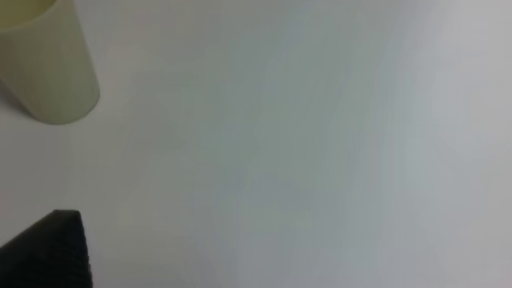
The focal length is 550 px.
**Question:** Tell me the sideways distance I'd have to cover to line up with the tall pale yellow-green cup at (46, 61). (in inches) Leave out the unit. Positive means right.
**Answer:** -6.0

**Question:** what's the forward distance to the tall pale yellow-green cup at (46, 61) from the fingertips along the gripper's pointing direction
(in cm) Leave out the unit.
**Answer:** 22.9

